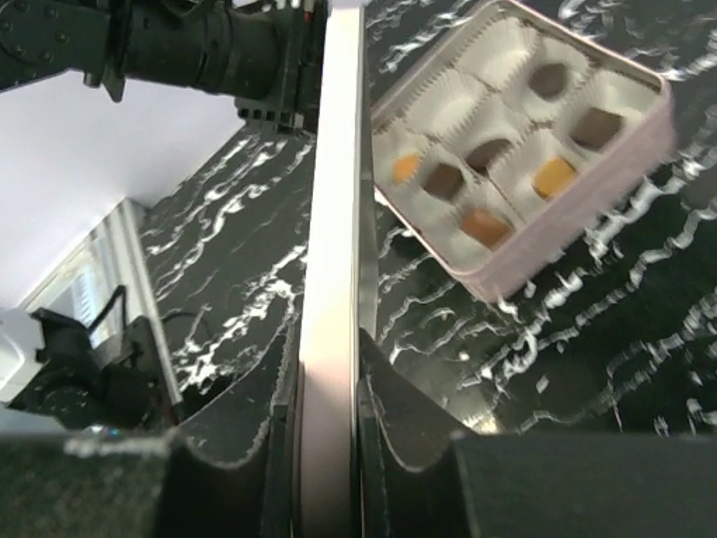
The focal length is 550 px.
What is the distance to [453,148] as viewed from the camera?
441mm

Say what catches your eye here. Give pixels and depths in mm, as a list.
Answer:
- lid (334,202): 131 mm

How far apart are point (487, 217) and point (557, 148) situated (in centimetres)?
6.9

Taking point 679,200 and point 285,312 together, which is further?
point 285,312

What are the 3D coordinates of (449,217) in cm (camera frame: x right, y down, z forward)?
(6.9, -4.0, 42.4)

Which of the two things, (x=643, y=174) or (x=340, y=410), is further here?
(x=643, y=174)

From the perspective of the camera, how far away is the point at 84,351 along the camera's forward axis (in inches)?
18.75

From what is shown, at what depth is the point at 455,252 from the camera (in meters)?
0.42

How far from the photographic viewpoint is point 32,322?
45.2 cm

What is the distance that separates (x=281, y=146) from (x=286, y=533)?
563 millimetres

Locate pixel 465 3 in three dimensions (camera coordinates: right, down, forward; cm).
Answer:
(10.5, -26.3, 54.4)

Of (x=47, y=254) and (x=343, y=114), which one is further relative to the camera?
(x=47, y=254)

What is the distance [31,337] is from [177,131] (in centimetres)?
36.4

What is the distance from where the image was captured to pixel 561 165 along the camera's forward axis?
1.299ft

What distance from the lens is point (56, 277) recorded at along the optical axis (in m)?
0.76

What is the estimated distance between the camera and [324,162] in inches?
5.52

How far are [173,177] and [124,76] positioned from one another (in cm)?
40.4

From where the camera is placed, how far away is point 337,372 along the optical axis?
10.7 cm
